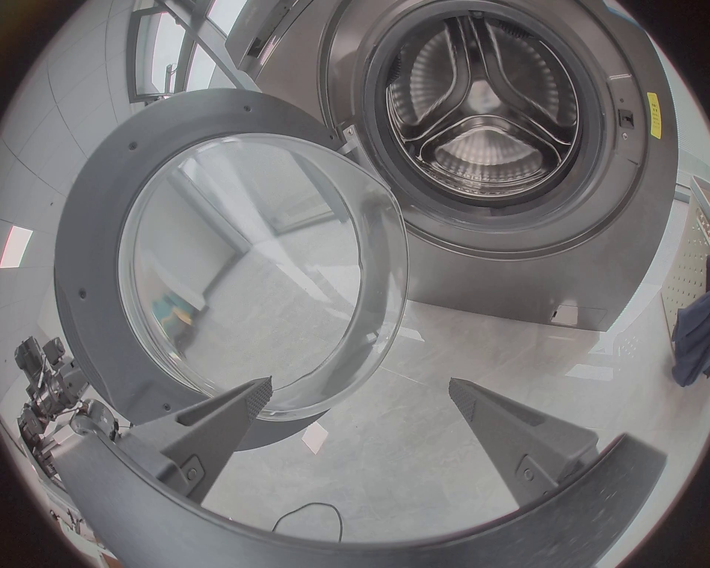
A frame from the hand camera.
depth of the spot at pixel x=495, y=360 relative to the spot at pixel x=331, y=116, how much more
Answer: 13.3 cm.
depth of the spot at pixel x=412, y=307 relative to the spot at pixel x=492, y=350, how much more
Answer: 22.1 cm.
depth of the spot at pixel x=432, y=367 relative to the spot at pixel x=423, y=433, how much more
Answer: 9.7 cm.
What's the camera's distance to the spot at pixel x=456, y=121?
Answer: 35.9 cm.
